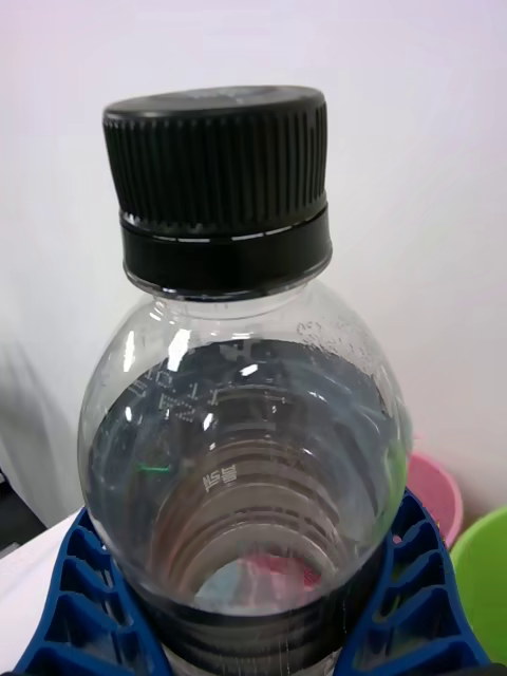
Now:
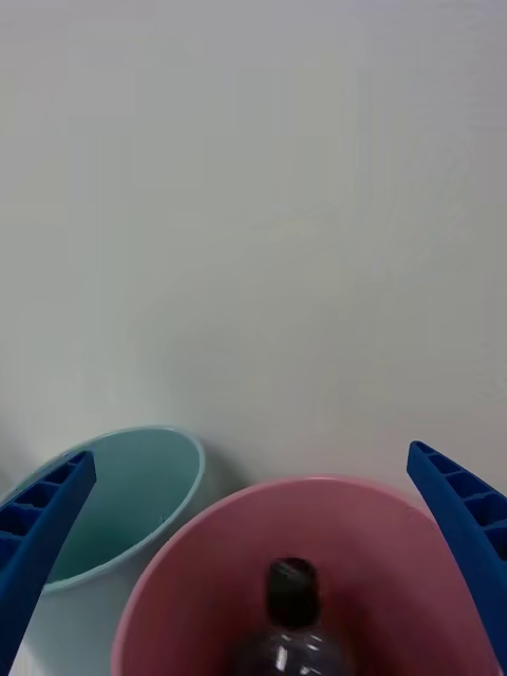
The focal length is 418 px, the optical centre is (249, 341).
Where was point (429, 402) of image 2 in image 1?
[428, 386]
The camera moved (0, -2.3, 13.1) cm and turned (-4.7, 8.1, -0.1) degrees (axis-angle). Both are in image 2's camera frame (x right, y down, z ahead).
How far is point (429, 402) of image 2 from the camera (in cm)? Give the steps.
Match in image 1: (428, 386)
Lens distortion: small
Corrected for the turn = (428, 386) rotated by (4.7, -8.1, 0.1) degrees = (361, 350)
Shift in x = 361 - 429 = -68 px
Pixels from centre = 361 - 249 = 112 px
Depth = (focal length · move right - pixels from centre · move ahead) / shift = (418 · 0 - 112 · 13.1) / (-68) = (0 - 1467.2) / (-68) = -1467.2 / (-68) = 21.6 cm
